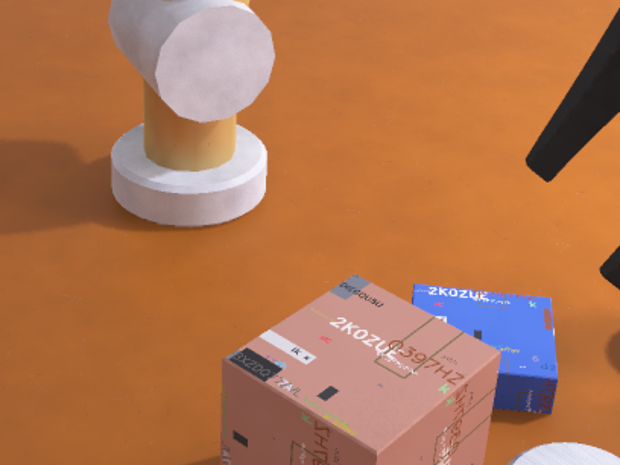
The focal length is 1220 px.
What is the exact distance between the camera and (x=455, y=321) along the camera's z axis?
75.9 cm

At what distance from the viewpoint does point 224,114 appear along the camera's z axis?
85.1cm

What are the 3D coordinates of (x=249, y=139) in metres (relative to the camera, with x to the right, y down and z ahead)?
(-0.045, -0.071, 0.928)

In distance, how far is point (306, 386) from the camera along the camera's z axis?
0.432m

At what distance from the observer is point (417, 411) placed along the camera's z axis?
0.424 meters

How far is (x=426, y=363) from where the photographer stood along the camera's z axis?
445 mm

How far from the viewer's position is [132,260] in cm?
84.8

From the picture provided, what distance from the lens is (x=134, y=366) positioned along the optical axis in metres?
0.755

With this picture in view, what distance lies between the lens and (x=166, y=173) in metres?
0.879

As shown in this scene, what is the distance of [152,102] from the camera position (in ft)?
2.837

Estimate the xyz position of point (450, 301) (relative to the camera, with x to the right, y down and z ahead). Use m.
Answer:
(0.090, 0.044, 0.776)
